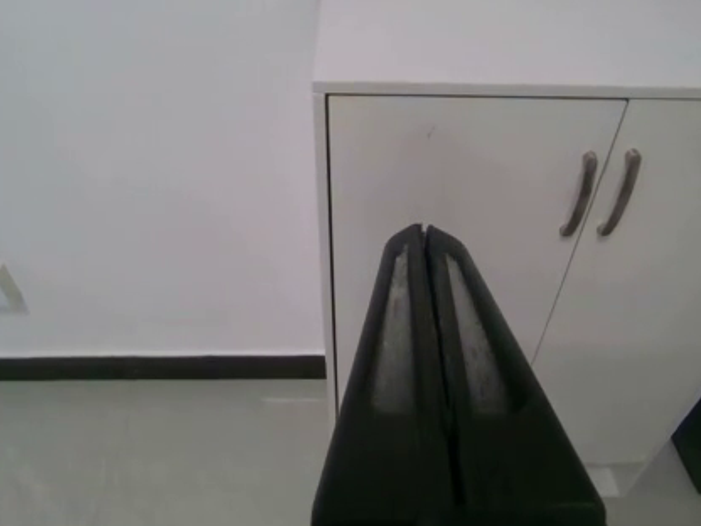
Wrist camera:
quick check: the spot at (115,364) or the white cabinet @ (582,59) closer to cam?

The white cabinet @ (582,59).

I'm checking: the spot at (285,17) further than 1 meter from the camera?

no

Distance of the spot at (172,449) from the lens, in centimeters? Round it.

Close to 97 centimeters.

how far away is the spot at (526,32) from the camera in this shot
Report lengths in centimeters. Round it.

46 centimeters, roughly.

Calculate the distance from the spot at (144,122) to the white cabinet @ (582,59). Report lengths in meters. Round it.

The distance is about 0.53 meters.

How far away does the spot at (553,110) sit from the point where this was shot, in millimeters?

410 millimeters or so.

